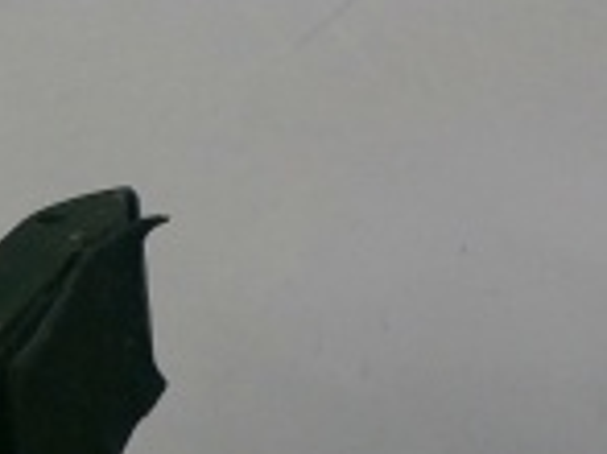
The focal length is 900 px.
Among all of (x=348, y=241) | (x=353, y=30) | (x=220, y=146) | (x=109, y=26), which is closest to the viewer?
(x=348, y=241)

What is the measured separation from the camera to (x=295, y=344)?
169 mm

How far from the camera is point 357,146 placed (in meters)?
0.20

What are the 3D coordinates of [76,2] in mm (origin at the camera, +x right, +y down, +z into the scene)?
(-66, -67, 274)

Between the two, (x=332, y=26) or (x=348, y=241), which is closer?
(x=348, y=241)

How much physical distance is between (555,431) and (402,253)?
4.9 centimetres

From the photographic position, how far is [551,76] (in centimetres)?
20.9

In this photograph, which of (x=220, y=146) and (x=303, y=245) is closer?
(x=303, y=245)

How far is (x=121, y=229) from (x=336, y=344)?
0.08 metres

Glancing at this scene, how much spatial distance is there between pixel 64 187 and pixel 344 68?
74mm

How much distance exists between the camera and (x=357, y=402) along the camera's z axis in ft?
0.52

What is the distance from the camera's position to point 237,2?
0.845 feet

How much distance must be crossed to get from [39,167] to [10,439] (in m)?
0.16

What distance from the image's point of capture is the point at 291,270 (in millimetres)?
183

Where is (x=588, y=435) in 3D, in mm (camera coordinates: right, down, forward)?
(47, 34, 144)

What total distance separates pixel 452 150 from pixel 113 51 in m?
0.10

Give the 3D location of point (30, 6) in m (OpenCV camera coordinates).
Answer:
(-0.081, -0.066, 0.277)

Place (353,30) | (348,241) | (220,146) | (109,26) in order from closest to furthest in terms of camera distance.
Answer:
(348,241) → (220,146) → (353,30) → (109,26)

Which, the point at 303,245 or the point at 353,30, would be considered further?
the point at 353,30

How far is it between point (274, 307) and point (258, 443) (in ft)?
0.10

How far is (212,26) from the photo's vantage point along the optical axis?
0.25 metres

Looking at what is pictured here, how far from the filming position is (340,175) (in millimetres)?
199

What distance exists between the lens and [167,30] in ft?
0.83
